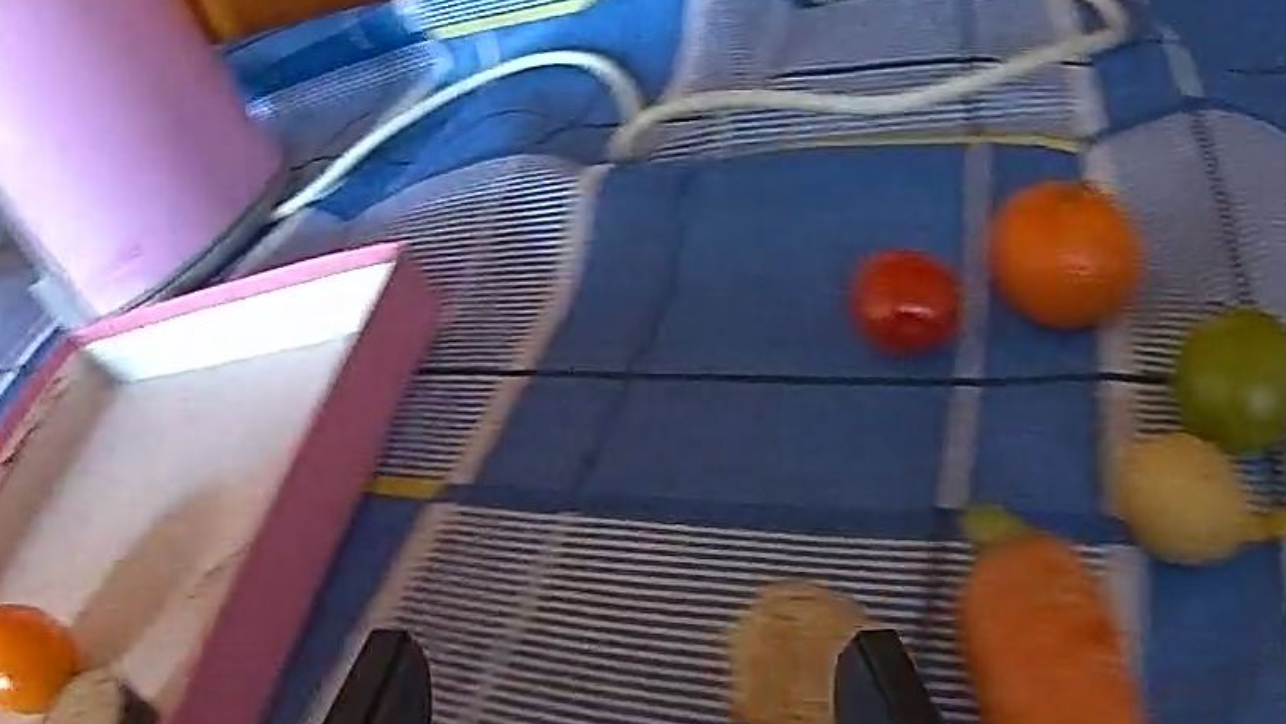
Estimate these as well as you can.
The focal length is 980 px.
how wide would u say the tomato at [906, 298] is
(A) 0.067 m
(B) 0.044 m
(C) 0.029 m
(C)

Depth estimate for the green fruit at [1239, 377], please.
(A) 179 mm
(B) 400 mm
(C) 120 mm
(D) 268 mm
(A)

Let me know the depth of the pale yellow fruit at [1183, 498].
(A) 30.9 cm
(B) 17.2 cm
(B)

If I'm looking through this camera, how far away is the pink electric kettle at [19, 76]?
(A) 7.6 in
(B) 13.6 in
(B)

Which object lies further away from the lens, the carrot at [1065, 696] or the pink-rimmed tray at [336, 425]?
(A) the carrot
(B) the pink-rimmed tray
(B)

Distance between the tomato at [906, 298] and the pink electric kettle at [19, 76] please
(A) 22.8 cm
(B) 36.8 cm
(B)

